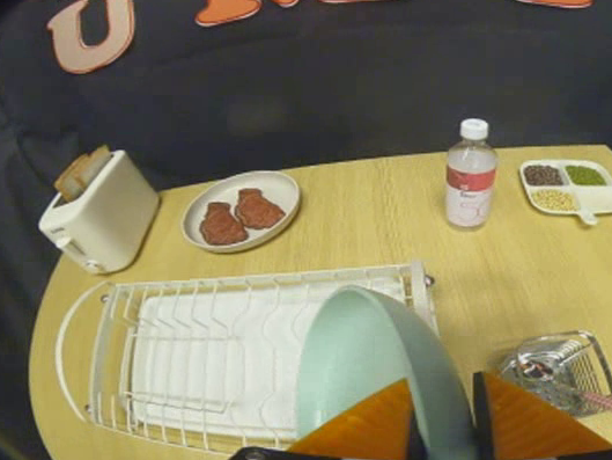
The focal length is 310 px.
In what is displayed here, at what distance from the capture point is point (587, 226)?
1.072 feet

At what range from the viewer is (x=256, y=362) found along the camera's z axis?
35.0cm

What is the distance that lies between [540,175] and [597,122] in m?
0.28

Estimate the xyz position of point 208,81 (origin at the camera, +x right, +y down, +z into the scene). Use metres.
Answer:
(-0.214, -0.286, 0.553)

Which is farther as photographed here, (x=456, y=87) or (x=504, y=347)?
(x=456, y=87)

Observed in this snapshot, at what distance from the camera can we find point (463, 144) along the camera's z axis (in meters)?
0.33

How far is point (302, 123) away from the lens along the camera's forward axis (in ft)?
1.92

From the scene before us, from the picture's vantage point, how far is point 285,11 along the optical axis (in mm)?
439

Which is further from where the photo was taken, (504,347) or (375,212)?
(375,212)

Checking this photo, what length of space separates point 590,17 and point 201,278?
32.90 inches

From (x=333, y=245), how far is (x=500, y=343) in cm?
26.5

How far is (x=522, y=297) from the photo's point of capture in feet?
0.99

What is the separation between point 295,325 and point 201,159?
470mm

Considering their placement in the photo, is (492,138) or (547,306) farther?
(492,138)

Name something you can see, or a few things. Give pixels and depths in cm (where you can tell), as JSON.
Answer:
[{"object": "bottle", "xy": [470, 175], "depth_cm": 33.4}, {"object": "plate", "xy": [373, 360]}, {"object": "basket", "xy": [563, 366]}]

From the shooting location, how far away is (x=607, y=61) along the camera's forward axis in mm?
326

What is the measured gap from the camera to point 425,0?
38.2 cm

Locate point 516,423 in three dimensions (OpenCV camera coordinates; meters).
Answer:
(0.066, 0.068, 0.071)
